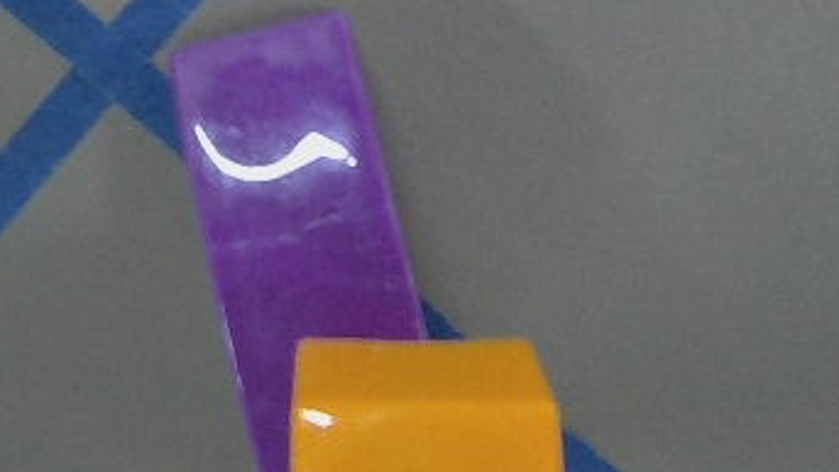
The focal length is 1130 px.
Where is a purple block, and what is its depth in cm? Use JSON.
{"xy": [282, 152], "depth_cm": 18.0}
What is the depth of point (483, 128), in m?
0.21
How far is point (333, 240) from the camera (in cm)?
17.8
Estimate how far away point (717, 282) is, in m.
0.21
